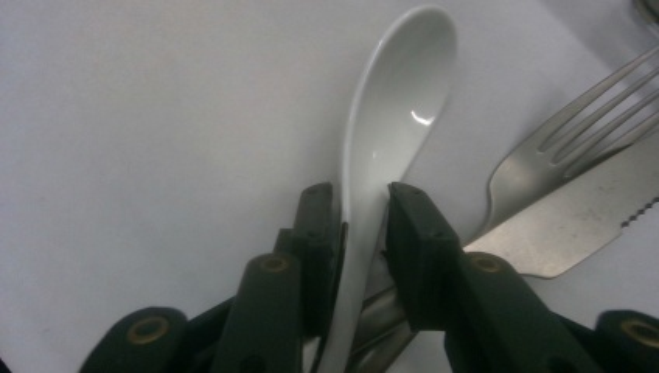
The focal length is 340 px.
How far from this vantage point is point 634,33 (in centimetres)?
12.5

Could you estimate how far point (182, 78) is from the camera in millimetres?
120

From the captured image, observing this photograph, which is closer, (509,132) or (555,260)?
(555,260)

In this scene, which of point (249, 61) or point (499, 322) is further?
point (249, 61)

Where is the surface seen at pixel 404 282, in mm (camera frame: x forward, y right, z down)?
(76, 17, 22)

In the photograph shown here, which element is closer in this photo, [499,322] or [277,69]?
[499,322]

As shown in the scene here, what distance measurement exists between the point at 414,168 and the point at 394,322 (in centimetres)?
4.9

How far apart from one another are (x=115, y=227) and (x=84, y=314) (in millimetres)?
29

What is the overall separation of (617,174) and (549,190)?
1.8 cm

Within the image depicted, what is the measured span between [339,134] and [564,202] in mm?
74

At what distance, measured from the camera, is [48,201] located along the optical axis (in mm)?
113

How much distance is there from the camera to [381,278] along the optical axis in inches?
3.73

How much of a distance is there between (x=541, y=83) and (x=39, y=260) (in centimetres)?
18.4

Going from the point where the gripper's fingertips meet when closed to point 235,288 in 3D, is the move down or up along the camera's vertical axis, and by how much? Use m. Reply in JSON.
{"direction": "down", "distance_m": 0.027}

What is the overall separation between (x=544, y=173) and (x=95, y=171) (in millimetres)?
154

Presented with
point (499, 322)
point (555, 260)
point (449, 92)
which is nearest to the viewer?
point (499, 322)

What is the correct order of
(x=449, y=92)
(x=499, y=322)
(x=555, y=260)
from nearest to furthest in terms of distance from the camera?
1. (x=499, y=322)
2. (x=555, y=260)
3. (x=449, y=92)

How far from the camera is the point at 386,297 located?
0.090 m

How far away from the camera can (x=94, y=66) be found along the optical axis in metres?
0.119

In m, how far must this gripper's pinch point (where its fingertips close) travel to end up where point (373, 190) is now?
0.023

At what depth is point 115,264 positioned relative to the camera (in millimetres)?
111

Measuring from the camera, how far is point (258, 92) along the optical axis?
0.392ft

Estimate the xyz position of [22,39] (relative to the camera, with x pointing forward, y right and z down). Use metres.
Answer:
(0.120, -0.109, -0.052)

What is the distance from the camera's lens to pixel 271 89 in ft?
0.393

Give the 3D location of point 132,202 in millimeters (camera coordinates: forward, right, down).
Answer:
(114, -66, 6)

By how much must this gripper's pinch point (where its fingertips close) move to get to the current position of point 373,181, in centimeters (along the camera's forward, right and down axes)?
(-2.2, 0.3, -0.8)

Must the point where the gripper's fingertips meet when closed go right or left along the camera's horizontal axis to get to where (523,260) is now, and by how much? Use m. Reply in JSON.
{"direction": "right", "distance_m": 0.049}
